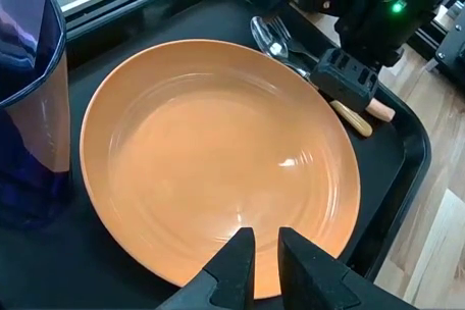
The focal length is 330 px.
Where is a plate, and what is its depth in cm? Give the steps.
Location: (217, 153)
Edges: (81, 145), (359, 188)
Apparent size = sqrt((359 - 81)^2 + (188 - 145)^2) = 281 px
Real size: about 24.5 cm
Distance from the camera = focal length * real size / apparent size = 330 * 24.5 / 281 = 28.8 cm
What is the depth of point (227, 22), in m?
0.397
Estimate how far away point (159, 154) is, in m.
0.296
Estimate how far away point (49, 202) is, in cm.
22.2
